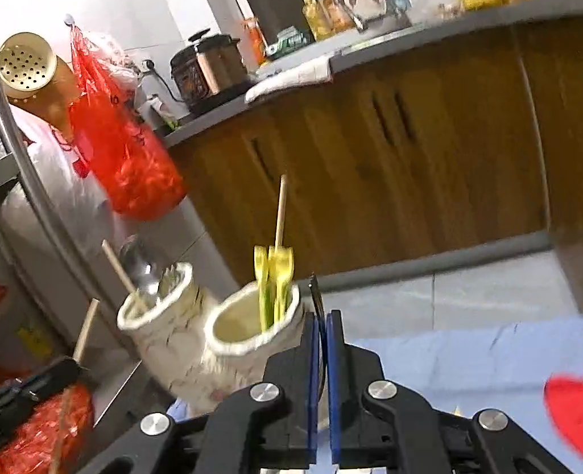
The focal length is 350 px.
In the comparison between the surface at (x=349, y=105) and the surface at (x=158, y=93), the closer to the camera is the surface at (x=349, y=105).
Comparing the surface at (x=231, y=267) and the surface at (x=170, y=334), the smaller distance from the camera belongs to the surface at (x=170, y=334).
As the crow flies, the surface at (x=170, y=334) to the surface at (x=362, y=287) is 110 centimetres.
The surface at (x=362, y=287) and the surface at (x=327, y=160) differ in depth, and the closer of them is the surface at (x=327, y=160).
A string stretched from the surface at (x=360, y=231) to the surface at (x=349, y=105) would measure 42 centimetres.
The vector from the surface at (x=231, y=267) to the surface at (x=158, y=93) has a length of 76 centimetres.
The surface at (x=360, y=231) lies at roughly 114 centimetres from the camera.
